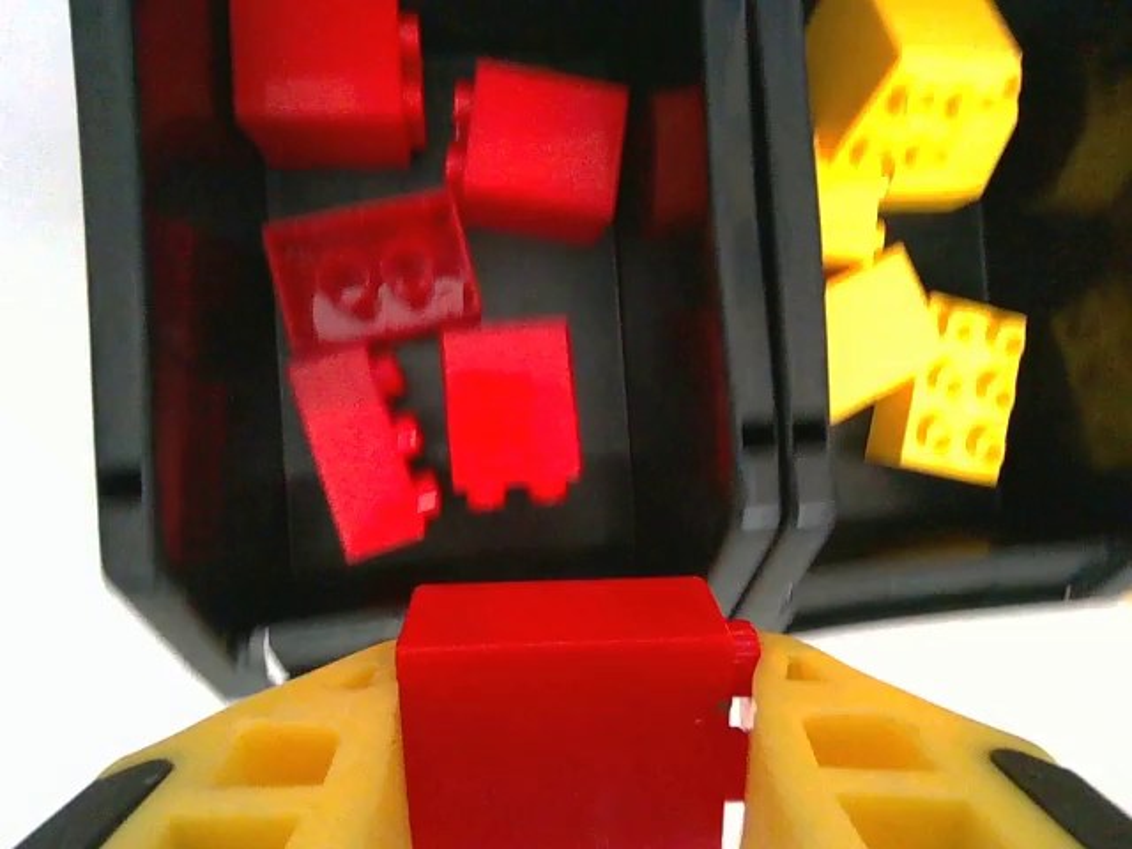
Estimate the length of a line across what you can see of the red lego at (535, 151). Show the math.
True span ≈ 4.2 cm
Endpoints: (455, 137), (619, 166)
Span in the image = sqrt((619 - 455)^2 + (166 - 137)^2) = 167 px
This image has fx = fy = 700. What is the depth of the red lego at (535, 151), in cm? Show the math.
Depth = focal length * true span / span in the image = 700 * 4.2 / 167 = 17.6 cm
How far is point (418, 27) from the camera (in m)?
0.169
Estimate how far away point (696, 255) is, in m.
0.141
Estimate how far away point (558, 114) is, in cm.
17.3
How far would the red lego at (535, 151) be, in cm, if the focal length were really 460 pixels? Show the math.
Depth = focal length * true span / span in the image = 460 * 4.2 / 167 = 11.6 cm
